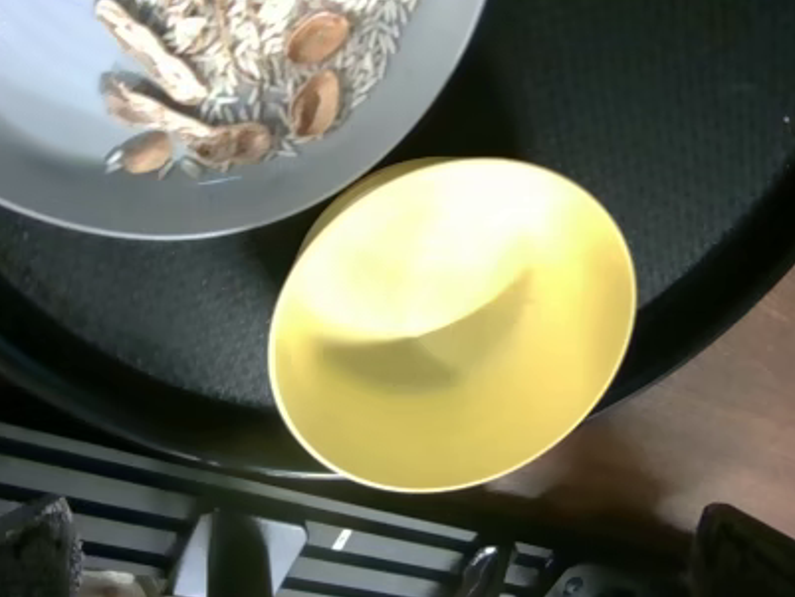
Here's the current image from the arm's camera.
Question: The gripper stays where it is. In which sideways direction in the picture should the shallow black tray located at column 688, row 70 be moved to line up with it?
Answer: left

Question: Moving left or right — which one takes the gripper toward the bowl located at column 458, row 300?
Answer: right

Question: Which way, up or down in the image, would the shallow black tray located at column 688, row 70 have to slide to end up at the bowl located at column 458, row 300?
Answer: down

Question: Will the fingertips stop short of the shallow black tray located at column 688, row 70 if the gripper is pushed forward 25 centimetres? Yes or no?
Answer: no

